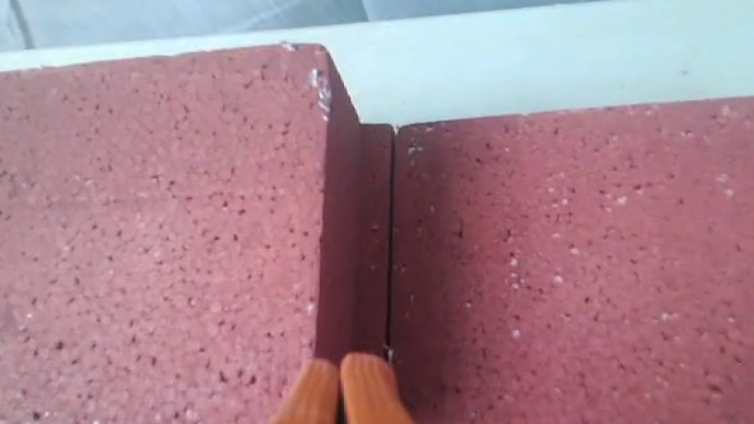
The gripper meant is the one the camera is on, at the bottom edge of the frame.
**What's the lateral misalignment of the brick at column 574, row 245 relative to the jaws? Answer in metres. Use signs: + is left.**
-0.076

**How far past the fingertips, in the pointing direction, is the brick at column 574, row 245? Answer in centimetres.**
8.8

